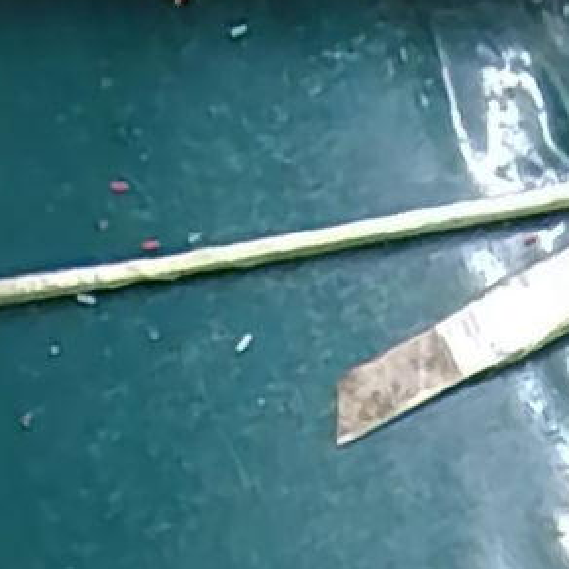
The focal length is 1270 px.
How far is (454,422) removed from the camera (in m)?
0.314

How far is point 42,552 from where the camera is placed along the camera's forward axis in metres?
0.304

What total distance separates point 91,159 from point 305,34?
0.077 metres

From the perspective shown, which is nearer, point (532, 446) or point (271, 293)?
point (532, 446)

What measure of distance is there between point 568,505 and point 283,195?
0.398 feet

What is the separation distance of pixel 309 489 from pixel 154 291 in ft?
0.246

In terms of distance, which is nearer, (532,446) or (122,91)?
(532,446)

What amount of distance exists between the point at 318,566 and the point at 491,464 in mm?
49

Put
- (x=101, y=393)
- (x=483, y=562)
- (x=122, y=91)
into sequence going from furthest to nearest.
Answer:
(x=122, y=91)
(x=101, y=393)
(x=483, y=562)

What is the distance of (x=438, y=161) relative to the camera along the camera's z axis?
1.205ft

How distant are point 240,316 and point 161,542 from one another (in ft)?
0.221

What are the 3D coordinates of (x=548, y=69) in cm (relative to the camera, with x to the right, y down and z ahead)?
(7.8, -6.3, 38.1)

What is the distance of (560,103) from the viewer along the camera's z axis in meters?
0.373

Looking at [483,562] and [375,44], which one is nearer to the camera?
[483,562]

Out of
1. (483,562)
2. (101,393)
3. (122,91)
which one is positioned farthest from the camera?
(122,91)

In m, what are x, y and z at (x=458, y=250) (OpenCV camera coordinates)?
(0.047, -0.009, 0.345)

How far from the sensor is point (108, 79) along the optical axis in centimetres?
39.2

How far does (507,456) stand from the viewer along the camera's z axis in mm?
307

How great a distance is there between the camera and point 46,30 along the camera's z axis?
41.4 cm

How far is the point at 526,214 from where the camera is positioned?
0.352 metres

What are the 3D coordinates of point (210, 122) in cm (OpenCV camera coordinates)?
(-2.2, -4.7, 38.0)

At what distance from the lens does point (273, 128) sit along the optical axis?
0.376 metres

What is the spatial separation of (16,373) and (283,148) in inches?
4.00
